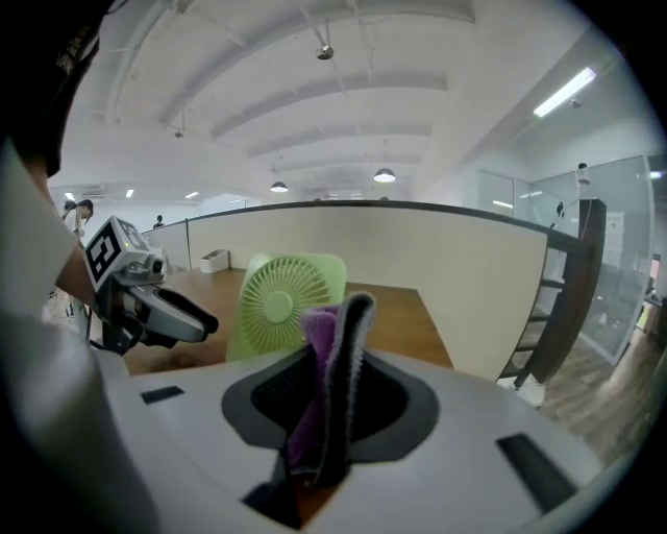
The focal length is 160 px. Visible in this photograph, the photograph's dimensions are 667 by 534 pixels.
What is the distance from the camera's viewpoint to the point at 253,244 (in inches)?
24.65

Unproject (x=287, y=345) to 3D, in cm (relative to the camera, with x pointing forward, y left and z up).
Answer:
(14.3, 4.8, -7.8)

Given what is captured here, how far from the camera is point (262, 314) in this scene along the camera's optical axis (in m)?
0.160

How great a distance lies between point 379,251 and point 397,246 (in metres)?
0.058

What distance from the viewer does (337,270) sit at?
160mm

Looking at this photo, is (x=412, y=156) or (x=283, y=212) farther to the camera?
(x=412, y=156)

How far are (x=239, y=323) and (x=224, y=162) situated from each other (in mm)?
5937

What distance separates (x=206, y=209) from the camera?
15.378 ft

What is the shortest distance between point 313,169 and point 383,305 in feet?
19.483

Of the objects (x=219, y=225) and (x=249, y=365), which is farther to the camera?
(x=219, y=225)

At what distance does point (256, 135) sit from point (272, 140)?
1.542ft

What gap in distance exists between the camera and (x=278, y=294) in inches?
6.40

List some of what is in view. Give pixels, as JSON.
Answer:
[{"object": "cloth", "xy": [325, 374]}]

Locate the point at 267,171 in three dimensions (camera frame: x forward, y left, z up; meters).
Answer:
(5.009, 2.533, 3.554)

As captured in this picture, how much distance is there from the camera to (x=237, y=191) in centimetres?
449.0

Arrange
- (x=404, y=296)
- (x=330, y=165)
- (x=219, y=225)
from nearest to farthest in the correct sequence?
(x=404, y=296)
(x=219, y=225)
(x=330, y=165)

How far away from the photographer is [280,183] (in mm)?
4212

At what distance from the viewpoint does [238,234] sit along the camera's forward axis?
64.3 cm
